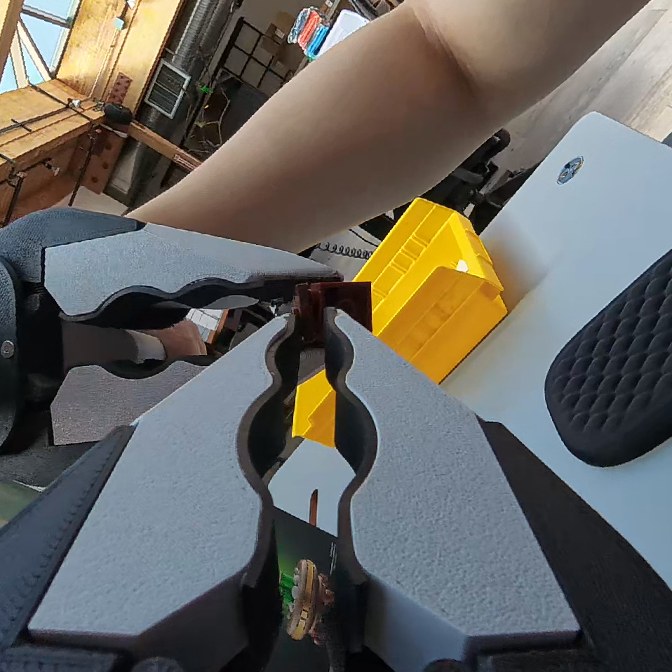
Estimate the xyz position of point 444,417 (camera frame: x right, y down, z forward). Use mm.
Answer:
(18, 15, 97)

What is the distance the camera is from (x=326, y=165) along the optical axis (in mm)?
299

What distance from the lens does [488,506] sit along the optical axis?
0.261ft

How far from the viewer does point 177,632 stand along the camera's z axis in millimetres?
63

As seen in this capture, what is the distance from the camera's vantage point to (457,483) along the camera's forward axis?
8.3cm

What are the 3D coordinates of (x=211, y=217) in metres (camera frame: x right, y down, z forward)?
(-0.065, -0.059, 0.295)

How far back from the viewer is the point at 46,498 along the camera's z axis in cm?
7.9

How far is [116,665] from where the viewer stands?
0.193ft

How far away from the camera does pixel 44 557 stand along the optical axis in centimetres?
7.0

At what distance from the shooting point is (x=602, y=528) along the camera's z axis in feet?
0.252

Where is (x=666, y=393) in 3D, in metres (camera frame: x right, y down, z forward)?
(0.209, 0.039, 0.366)

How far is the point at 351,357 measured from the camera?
0.114 metres
